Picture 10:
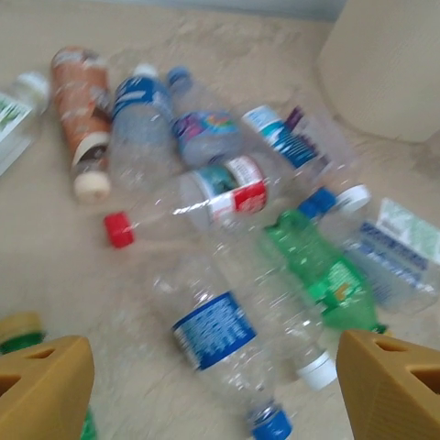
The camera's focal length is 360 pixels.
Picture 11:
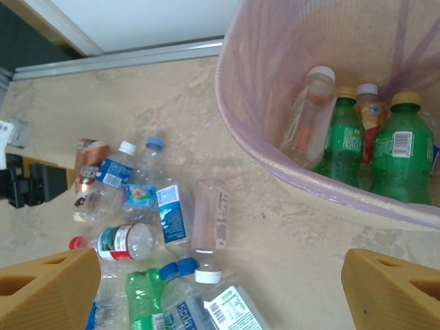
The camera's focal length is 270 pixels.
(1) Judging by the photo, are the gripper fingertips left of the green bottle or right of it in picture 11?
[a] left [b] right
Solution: [a] left
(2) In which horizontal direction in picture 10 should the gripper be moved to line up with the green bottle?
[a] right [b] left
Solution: [b] left
